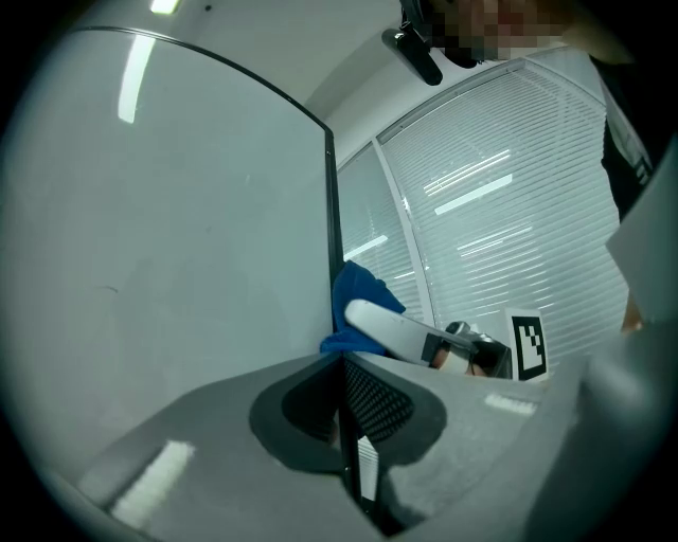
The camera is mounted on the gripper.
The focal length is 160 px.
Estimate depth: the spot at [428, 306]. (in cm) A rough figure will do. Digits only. 48
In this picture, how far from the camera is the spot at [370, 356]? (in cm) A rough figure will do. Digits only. 10
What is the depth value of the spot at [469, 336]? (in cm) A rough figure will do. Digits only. 11
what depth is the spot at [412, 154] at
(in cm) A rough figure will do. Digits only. 63
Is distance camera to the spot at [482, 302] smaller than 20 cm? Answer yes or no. No
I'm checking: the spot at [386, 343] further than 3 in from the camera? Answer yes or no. Yes
